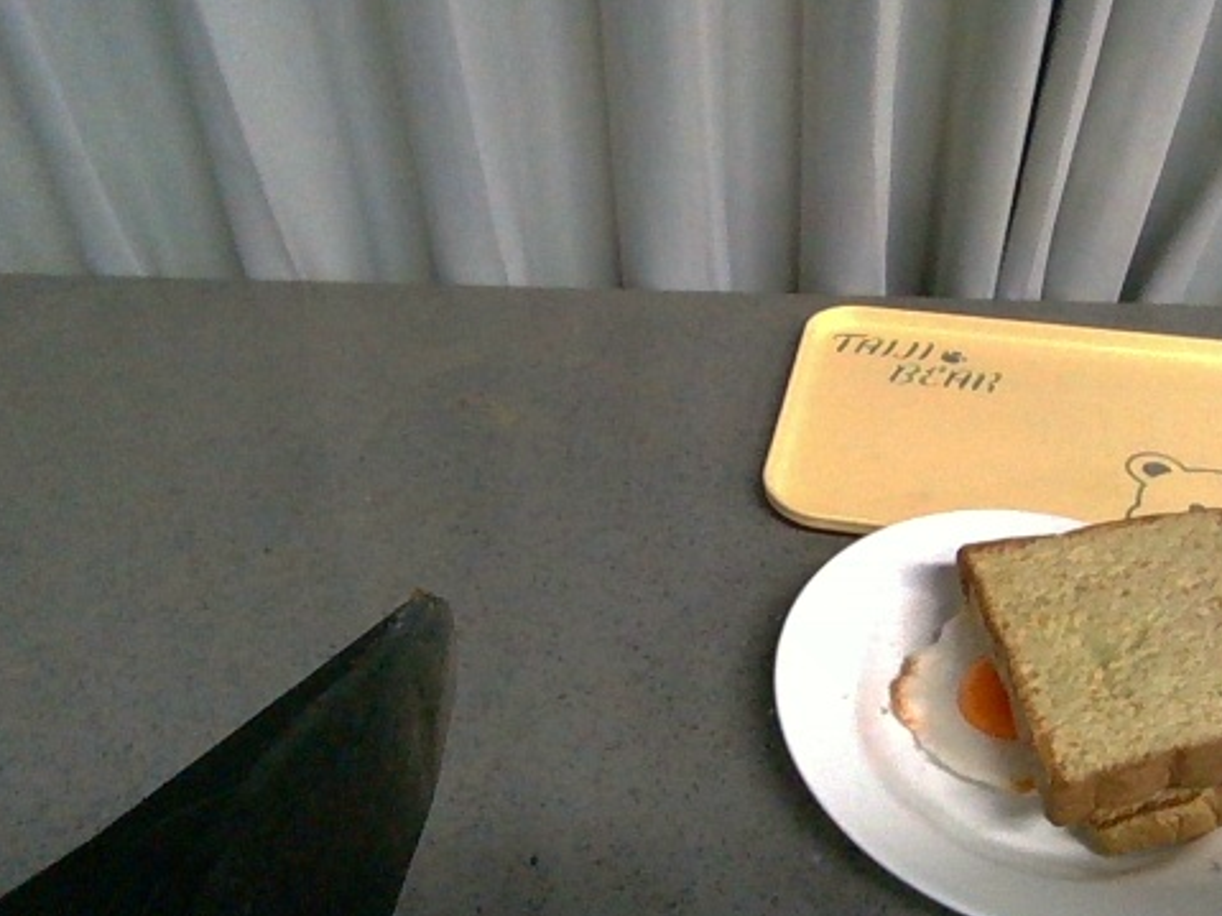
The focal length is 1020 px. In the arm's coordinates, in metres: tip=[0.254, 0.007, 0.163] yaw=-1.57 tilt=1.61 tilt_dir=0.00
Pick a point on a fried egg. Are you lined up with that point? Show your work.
Fried egg: pixel (968, 692)
Spot straight below the gripper: below the picture
Error right in the picture ≈ 0.076 m
Error up in the picture ≈ 0.214 m
Picture right, in the arm's axes = (cos(yaw), sin(yaw)) = (cos(-1.57), sin(-1.57)) = (0.001, -1.000)
Picture up, in the arm's axes = (-sin(yaw), cos(yaw)) = (1.000, 0.001)
Move = error right × picture right + error up × picture up = 0.076 × (0.001, -1.000) + 0.214 × (1.000, 0.001) = (0.214, -0.076) m
Target = tip + move = (0.254, 0.007) + (0.214, -0.076) = (0.468, -0.069) m
Length of the move = √(0.214² + (-0.076)²) = 0.227 m
Lined up (within 0.02 m)? 0.227 ≥ 0.02, so no
